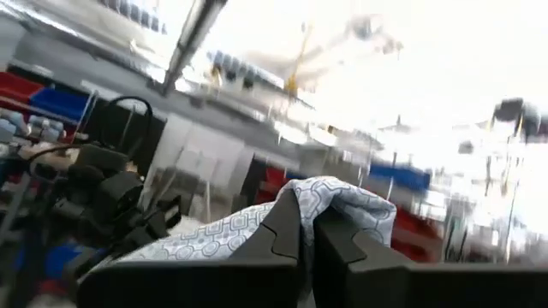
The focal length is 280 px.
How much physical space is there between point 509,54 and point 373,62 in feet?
4.783

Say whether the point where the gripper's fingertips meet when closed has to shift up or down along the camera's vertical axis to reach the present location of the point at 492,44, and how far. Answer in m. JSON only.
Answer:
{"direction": "up", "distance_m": 1.244}

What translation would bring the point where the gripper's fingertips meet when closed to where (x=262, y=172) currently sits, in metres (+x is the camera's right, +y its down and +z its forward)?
(-0.234, 0.272, 4.939)

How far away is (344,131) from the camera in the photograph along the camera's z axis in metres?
5.398

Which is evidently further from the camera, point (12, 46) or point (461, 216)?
point (12, 46)

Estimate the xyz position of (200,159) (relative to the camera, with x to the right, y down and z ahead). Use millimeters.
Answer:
(-1335, 56, 5001)

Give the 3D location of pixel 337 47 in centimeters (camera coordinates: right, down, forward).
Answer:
(86.5, -149.5, 378.1)

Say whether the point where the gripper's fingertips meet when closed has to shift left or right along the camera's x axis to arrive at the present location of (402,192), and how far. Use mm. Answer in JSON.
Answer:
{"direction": "right", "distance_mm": 1361}

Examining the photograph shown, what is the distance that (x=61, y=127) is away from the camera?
2.992m

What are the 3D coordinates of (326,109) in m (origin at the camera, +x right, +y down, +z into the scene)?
(0.950, -0.851, 5.064)

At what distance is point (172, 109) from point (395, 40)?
3808mm

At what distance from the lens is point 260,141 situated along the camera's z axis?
218.06 inches

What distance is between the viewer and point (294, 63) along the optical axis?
4.371 metres

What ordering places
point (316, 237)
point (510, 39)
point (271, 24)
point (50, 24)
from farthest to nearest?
1. point (50, 24)
2. point (271, 24)
3. point (510, 39)
4. point (316, 237)

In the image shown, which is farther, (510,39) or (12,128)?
(510,39)

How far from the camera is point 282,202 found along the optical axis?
0.306 feet

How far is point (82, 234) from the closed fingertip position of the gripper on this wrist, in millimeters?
366

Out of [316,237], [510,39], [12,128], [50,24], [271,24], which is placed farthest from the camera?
[50,24]

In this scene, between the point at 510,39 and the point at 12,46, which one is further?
the point at 12,46

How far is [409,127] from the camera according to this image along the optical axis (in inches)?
176.87

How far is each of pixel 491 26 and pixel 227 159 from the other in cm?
415.1

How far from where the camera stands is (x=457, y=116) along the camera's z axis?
411.8cm

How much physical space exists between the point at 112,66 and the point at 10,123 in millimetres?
3413

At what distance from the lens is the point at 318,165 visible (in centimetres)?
555.9

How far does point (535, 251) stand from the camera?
3.346 metres

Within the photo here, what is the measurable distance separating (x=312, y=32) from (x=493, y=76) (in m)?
2.291

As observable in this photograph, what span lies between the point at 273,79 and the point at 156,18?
1.973 m
